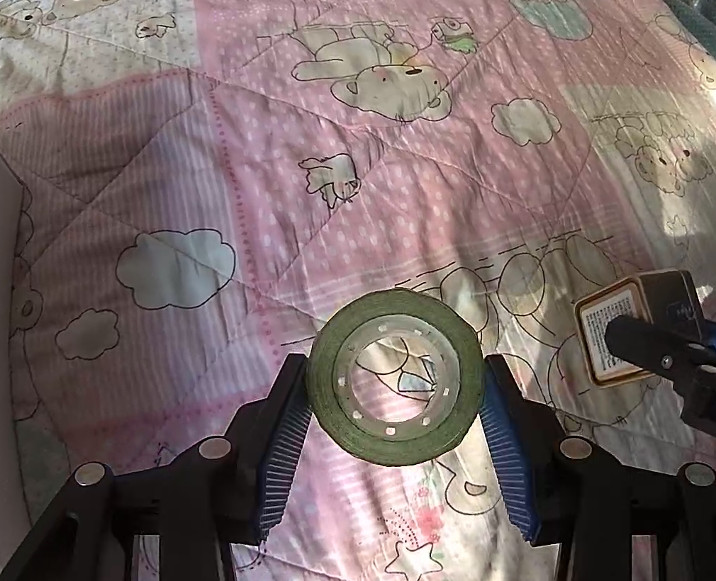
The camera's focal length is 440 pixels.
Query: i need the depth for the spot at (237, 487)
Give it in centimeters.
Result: 7.2 cm
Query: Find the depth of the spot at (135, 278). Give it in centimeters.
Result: 20.9 cm
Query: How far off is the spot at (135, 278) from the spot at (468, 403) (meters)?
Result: 0.178 m
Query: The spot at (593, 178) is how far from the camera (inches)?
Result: 11.2 in
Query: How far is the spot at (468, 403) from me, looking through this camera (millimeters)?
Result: 116 mm
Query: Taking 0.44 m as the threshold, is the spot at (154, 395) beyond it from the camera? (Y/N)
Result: N
